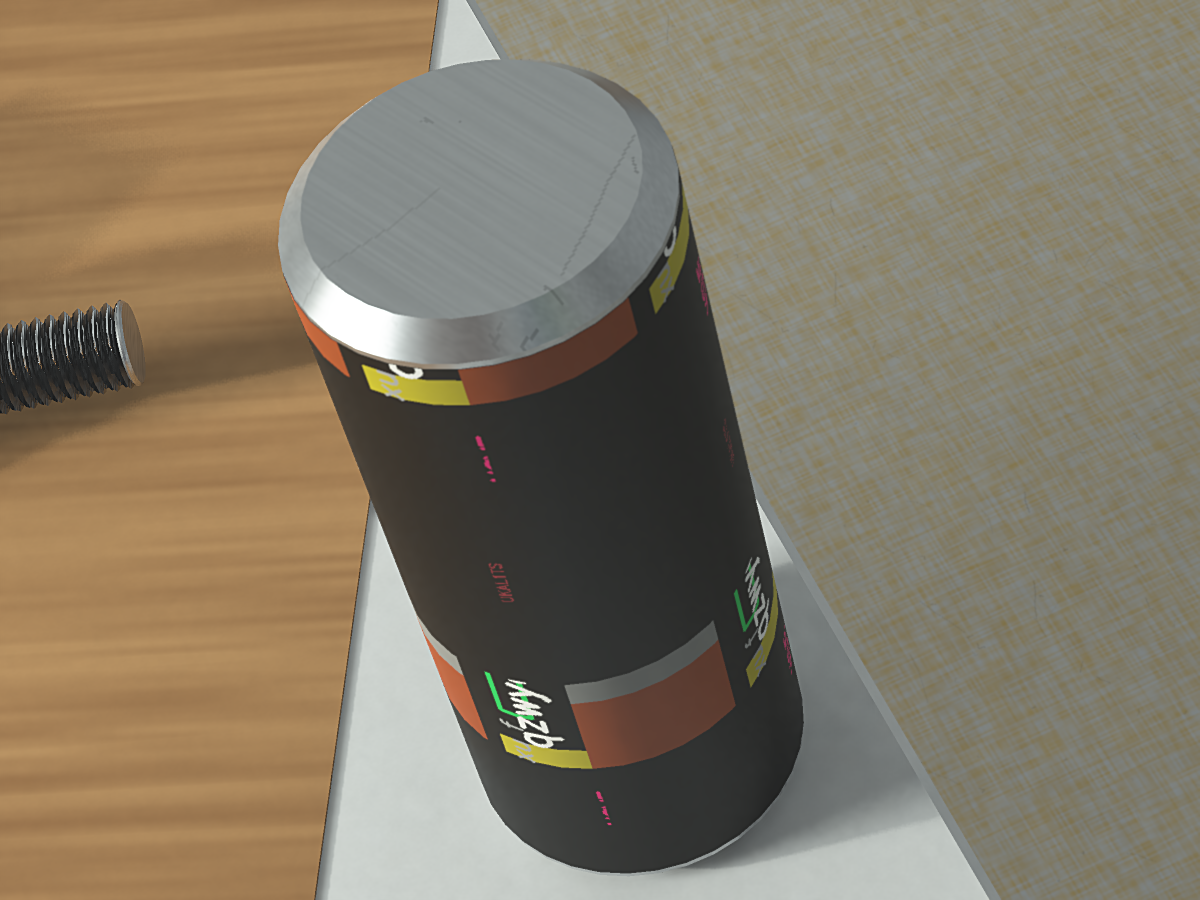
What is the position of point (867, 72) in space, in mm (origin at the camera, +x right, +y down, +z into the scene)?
(164, -231, 1918)

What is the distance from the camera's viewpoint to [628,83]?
6.396 feet

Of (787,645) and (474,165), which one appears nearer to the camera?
(474,165)

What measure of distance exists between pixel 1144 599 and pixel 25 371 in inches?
45.91

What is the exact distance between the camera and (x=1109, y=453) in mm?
1708

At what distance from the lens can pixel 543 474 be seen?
1.338 ft

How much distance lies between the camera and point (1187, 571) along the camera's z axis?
5.419 ft

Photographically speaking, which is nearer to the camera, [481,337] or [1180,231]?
[481,337]

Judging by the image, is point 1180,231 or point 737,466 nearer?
point 737,466

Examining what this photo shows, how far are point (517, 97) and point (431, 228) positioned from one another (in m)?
0.02

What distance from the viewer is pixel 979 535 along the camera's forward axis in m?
1.69

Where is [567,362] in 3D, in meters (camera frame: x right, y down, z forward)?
(-0.004, -0.011, 0.393)

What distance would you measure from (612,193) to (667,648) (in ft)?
0.25

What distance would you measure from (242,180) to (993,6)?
138.6 cm

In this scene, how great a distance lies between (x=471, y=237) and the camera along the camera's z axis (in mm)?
397

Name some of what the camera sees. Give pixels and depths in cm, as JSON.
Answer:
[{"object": "can", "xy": [553, 453], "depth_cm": 40.5}]

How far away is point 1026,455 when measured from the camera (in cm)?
171.7

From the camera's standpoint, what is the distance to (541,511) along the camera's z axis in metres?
0.41
